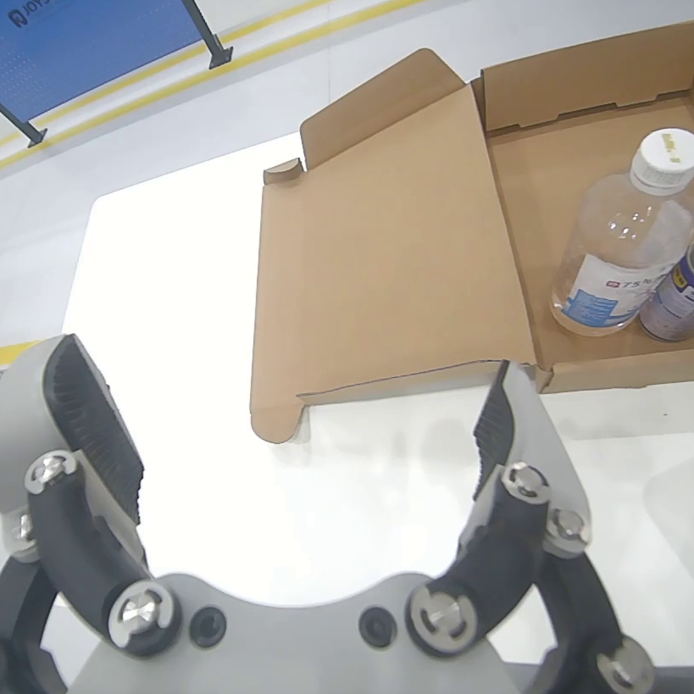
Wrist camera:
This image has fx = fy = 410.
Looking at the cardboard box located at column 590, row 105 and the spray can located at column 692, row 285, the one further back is the cardboard box.
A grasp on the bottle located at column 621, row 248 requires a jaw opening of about 62 mm.
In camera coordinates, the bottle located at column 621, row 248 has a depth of 236 mm.
